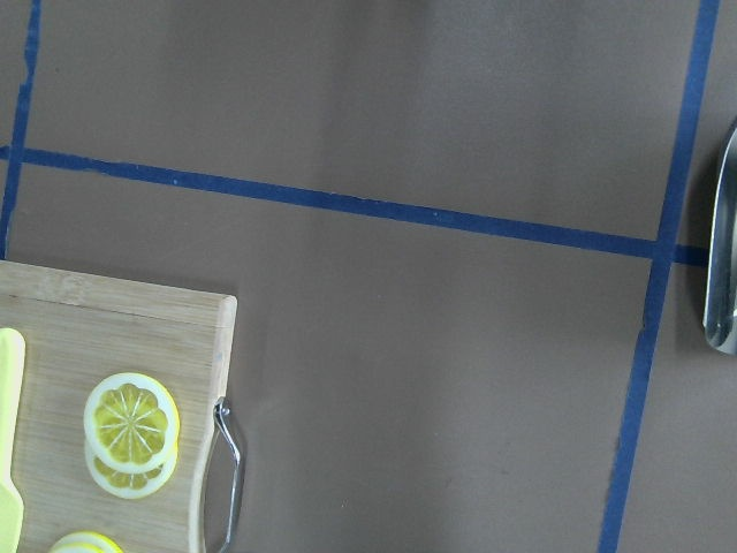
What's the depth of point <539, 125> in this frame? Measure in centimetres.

30.0

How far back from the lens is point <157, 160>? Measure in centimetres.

33.2

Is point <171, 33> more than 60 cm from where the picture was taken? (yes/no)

No

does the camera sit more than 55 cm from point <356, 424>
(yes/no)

No

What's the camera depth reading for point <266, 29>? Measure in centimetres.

32.1

